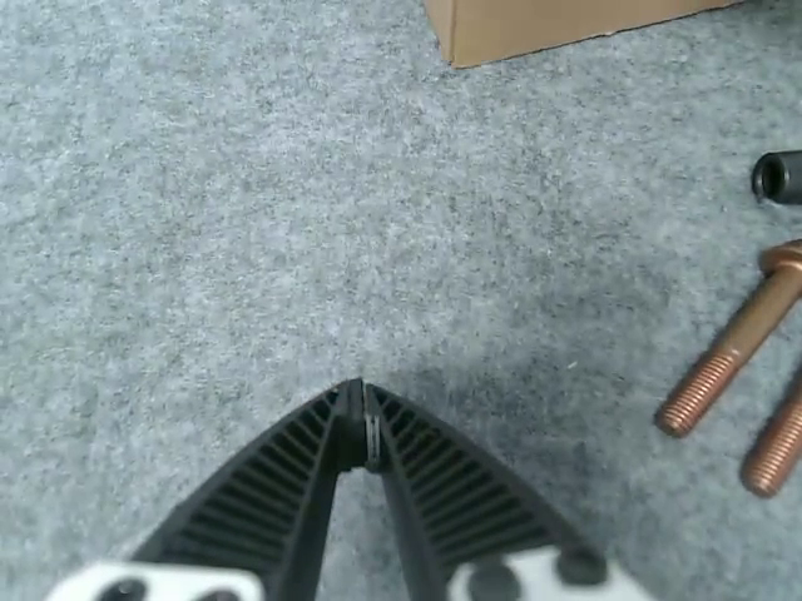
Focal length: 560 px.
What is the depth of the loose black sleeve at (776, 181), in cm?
18.7
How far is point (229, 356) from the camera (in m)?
0.178
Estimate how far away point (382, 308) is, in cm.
18.3
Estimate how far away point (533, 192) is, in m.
0.201
